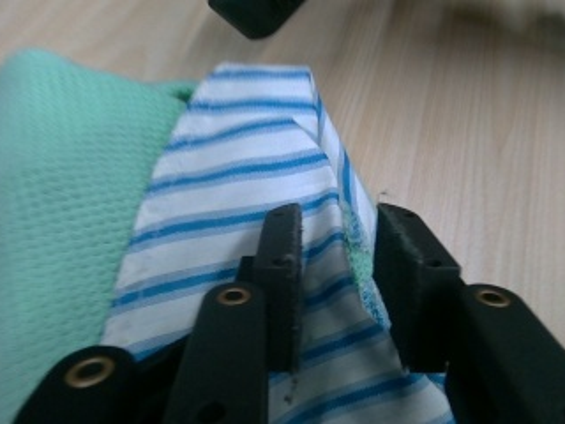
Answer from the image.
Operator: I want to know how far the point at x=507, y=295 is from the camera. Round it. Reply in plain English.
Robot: It's roughly 0.07 m from the lens.
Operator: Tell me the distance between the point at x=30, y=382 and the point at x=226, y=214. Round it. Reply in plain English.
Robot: Somewhere around 0.06 m.
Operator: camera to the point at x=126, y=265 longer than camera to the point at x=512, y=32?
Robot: Nope
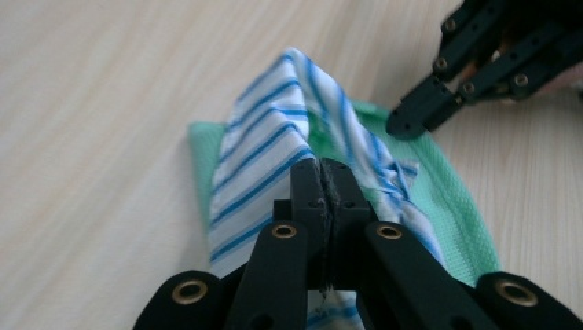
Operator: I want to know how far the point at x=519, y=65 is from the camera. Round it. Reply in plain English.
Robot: It's roughly 0.15 m from the lens.
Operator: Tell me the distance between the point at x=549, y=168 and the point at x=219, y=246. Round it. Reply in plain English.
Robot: Somewhere around 0.24 m.
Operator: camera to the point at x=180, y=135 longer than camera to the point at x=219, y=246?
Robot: Yep
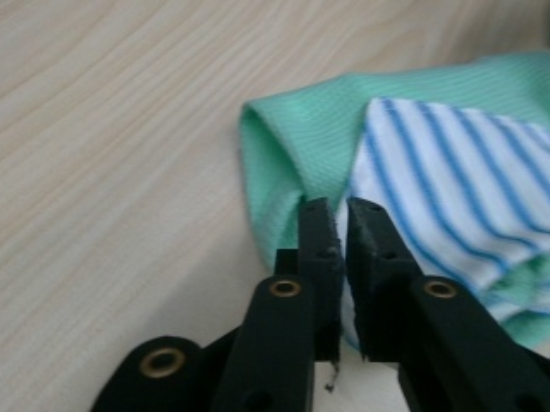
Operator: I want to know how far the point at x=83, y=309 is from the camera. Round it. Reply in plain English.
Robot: It's roughly 0.14 m from the lens.
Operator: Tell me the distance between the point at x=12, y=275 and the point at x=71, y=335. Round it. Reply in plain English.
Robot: Somewhere around 0.03 m.
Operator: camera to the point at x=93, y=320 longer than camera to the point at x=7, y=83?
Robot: Nope
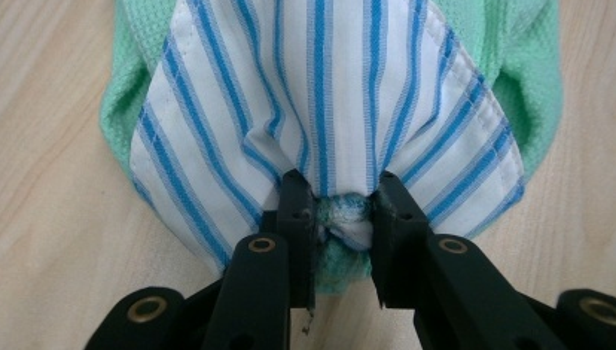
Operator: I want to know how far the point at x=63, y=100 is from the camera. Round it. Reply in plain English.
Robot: It's roughly 0.12 m from the lens.
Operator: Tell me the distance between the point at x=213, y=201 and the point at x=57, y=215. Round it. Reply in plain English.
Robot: Somewhere around 0.07 m.
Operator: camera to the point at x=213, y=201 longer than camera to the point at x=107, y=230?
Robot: Nope
